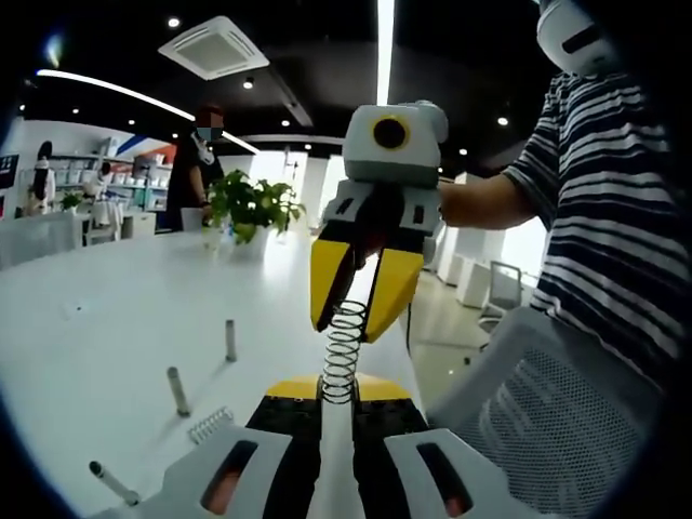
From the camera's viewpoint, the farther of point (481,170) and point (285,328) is point (481,170).
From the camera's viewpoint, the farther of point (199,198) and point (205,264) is point (199,198).
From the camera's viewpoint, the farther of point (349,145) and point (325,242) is point (349,145).
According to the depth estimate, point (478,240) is 4305 millimeters from the camera.
